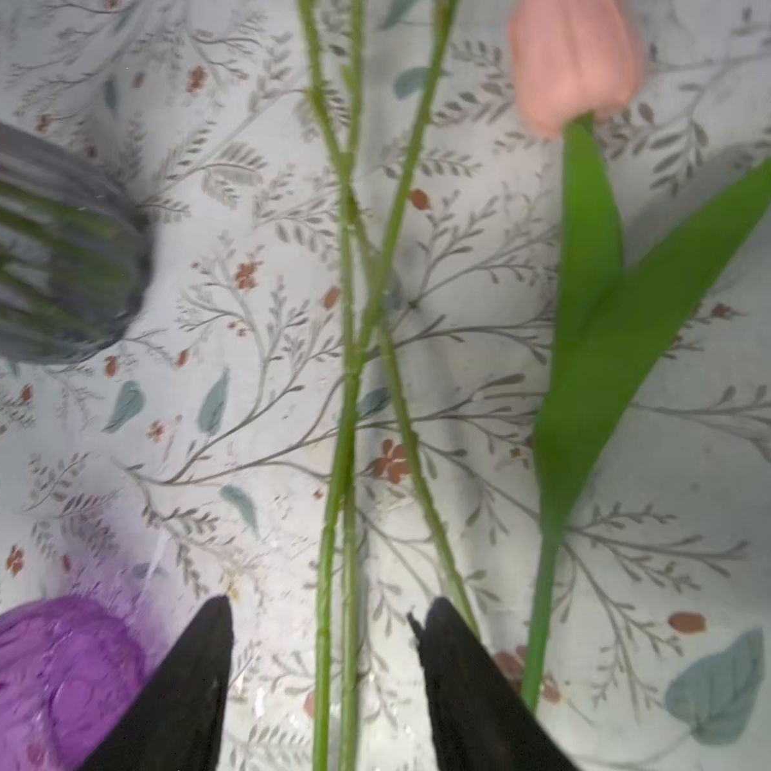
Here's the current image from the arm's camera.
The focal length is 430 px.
<question>Is the tulip at [579, 68] left or right of the robot hand?
A. left
B. right</question>
<answer>B</answer>
<question>how far ahead along the gripper direction is the tulip at [579, 68]
A. 0.084 m
B. 0.123 m</question>
<answer>A</answer>
<question>If I want the jaws centered on the tulip at [579, 68] vertically in the wrist view, how far up or down do I go?
A. up: 0.105 m
B. down: 0.105 m</question>
<answer>A</answer>
